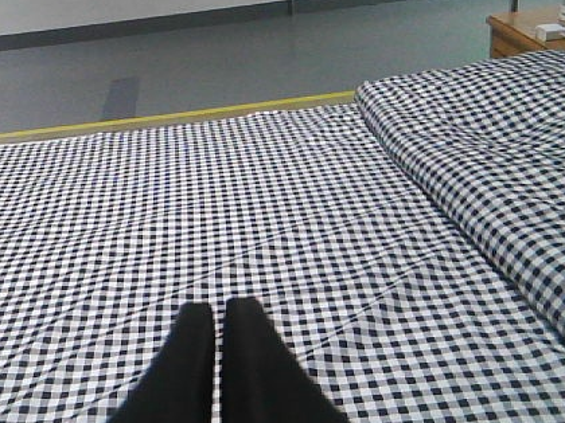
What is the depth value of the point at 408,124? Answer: 1253 mm
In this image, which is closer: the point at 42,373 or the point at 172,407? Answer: the point at 172,407
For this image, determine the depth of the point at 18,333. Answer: 860 mm
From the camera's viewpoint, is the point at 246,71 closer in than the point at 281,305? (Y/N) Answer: N
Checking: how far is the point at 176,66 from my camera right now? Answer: 3784 mm
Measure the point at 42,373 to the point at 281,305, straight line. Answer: 308 mm
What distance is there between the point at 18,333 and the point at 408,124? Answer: 772 mm
